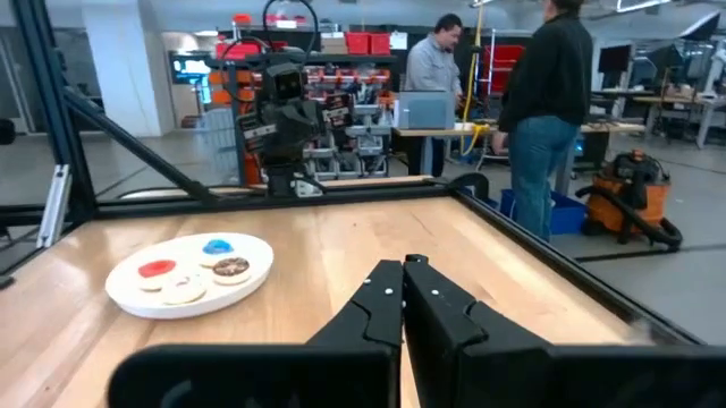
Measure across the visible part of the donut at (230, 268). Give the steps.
Real size ≈ 4.2 cm
Edge pixels: (212, 271), (245, 271)
Apparent size = 245 - 212 = 33 px
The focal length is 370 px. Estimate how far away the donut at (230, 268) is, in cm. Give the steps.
Depth = focal length * real size / apparent size = 370 * 4.2 / 33 = 47.1 cm
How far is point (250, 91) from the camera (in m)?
2.319
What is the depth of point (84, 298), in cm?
42.8
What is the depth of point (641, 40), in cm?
437.4
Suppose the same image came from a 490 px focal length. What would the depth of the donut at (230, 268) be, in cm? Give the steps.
Depth = focal length * real size / apparent size = 490 * 4.2 / 33 = 62.4 cm
